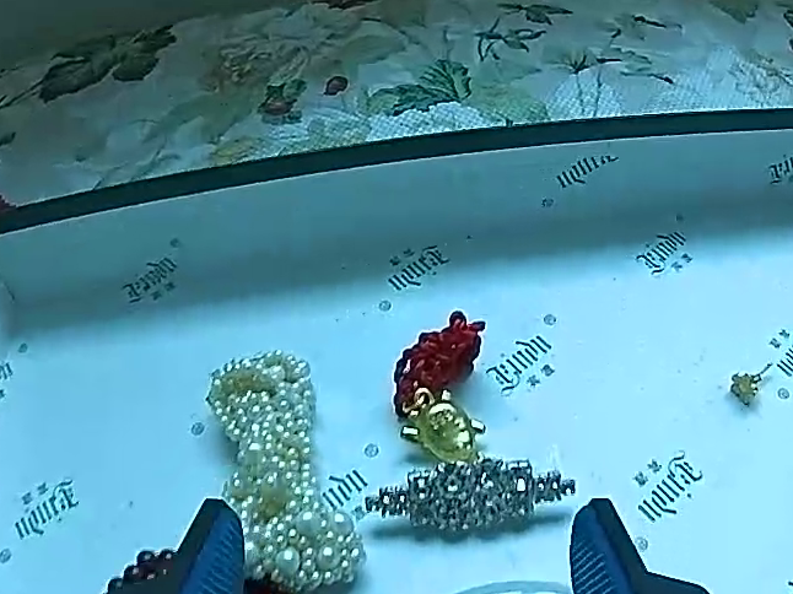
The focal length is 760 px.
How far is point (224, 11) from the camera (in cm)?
36.2
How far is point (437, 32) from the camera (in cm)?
30.2
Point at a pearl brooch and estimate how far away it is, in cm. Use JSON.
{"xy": [302, 544], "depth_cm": 14.8}
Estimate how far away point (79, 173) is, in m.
0.283
